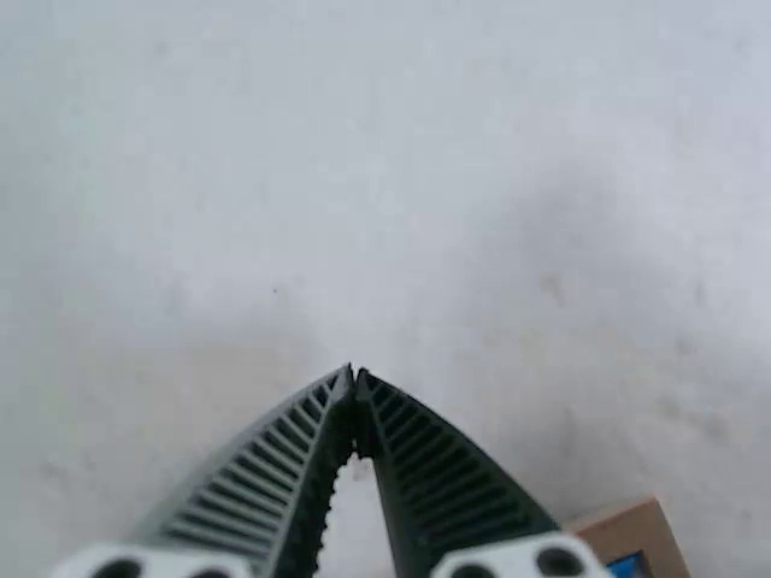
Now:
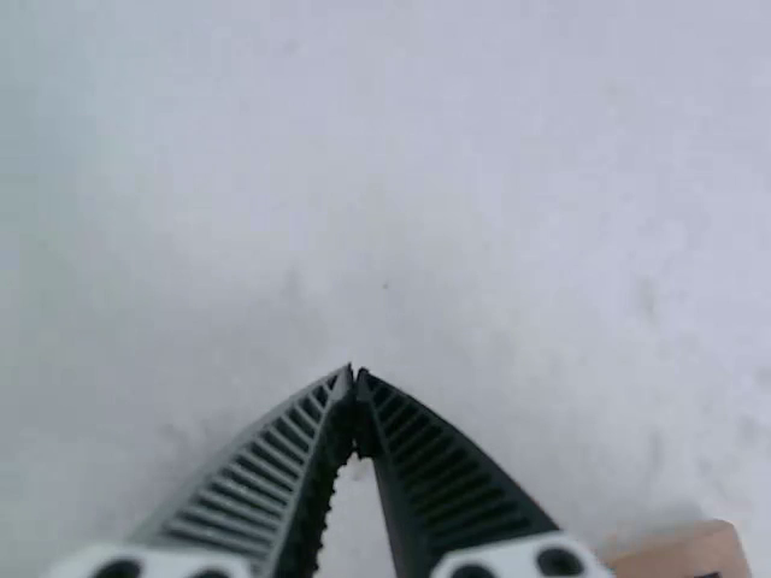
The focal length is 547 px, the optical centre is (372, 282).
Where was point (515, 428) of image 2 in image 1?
hidden
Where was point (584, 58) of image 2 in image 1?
[489, 39]
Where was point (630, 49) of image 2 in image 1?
[537, 26]
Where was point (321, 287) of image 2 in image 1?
[226, 301]
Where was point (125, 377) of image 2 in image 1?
[23, 416]
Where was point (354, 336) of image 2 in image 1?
[266, 350]
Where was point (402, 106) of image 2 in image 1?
[301, 105]
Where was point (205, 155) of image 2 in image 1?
[94, 175]
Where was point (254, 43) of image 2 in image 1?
[139, 53]
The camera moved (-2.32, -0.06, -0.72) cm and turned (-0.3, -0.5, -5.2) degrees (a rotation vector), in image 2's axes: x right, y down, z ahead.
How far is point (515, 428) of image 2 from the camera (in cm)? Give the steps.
Same point in image 1: hidden, so can't triangulate
Depth ≈ 15.2 cm
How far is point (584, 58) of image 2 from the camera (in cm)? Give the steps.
Same point in image 1: (489, 39)
Lens distortion: small
With the camera's turn undone = (489, 39) rotated by (0.3, 0.5, 5.2) degrees = (516, 47)
Shift in x = 516 - 584 = -68 px
Pixels from centre = 516 - 372 = 144 px
Depth = (focal length × move right - pixels from centre × move ahead) / shift = (547 × (-2.32) - 144 × (-0.72)) / (-68) = (-1269.04 - (-103.68)) / (-68) = -1165.36 / (-68) = 17.1 cm
